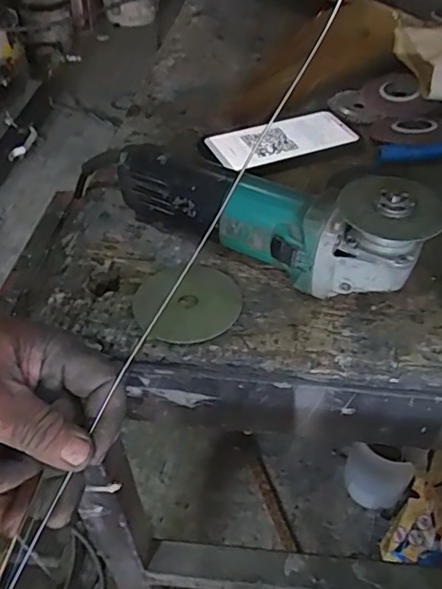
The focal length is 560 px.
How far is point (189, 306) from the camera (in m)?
0.446
